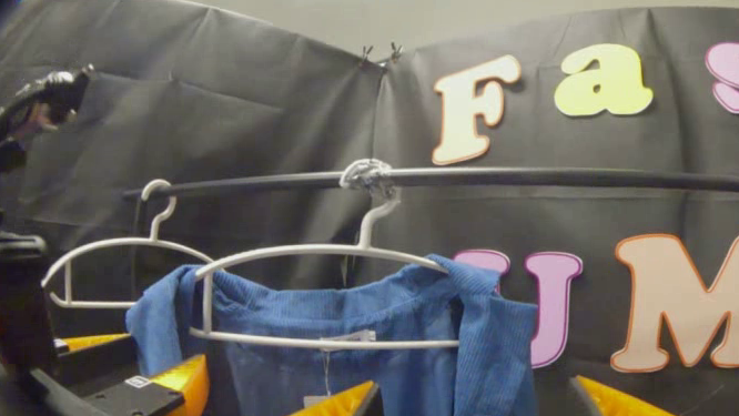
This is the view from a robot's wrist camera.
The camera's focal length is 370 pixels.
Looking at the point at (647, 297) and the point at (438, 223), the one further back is the point at (438, 223).
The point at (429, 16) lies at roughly 51.2 inches from the camera.
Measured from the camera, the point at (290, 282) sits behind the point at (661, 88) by 14.6 inches.
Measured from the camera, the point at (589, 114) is 27.4 inches away.
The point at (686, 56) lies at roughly 21.1 inches from the camera.
